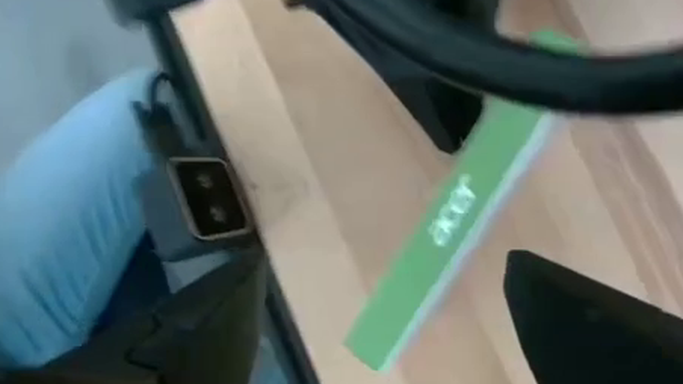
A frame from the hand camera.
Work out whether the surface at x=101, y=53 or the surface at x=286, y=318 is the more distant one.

the surface at x=101, y=53

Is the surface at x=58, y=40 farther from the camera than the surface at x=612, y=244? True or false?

true

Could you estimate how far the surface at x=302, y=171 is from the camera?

25.9 cm

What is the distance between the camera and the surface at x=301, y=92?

25.8 cm

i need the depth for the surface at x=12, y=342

62.1 cm

